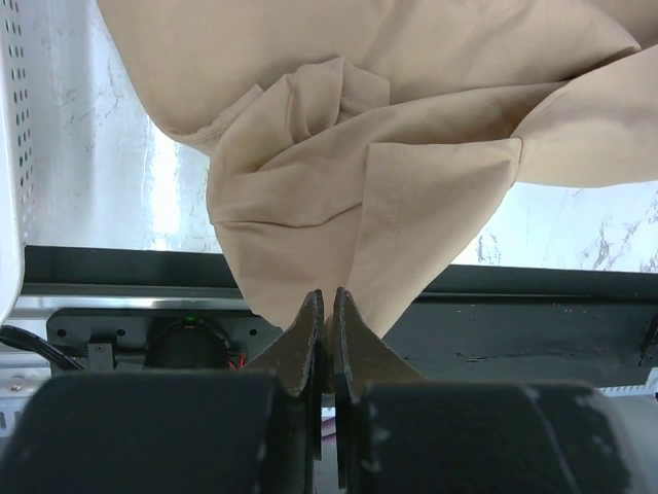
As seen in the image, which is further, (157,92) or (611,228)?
(611,228)

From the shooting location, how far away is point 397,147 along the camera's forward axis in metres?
0.280

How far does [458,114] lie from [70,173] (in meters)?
0.268

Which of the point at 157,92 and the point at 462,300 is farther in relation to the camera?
the point at 462,300

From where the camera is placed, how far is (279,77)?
10.50 inches

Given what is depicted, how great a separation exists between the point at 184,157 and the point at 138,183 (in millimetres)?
37

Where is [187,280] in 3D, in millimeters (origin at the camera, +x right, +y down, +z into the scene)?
(-117, 25, 320)

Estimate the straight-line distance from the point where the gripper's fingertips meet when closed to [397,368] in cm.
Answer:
6.9

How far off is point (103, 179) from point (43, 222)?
0.051 metres

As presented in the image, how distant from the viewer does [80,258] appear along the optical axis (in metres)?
0.294

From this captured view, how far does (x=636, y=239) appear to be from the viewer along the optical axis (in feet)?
1.365

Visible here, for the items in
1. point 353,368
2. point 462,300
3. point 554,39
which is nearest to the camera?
point 353,368

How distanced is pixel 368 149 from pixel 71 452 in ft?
0.873

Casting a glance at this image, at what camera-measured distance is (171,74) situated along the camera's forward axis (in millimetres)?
251

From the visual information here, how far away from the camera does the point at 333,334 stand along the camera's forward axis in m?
0.103

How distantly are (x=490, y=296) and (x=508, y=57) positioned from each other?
0.720ft

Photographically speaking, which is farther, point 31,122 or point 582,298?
point 582,298

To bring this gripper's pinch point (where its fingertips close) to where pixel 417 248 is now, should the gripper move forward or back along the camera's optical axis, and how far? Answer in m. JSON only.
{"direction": "forward", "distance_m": 0.134}

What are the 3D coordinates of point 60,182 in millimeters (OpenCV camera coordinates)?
(-185, -44, 268)

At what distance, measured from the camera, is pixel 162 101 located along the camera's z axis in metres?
0.256

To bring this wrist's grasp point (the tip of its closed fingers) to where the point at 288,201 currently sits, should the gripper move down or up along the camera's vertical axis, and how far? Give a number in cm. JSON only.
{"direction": "up", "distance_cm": 5.2}

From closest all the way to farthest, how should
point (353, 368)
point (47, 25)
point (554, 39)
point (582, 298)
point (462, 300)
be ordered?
point (353, 368), point (47, 25), point (554, 39), point (462, 300), point (582, 298)

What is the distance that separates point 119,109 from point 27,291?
0.151 metres

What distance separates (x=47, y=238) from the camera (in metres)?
0.279

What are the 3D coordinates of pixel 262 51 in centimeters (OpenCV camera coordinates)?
(-4.6, -12.6, 25.7)

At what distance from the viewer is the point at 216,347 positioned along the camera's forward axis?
304 millimetres

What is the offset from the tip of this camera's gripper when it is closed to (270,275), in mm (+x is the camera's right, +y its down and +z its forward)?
(-43, 0, 133)
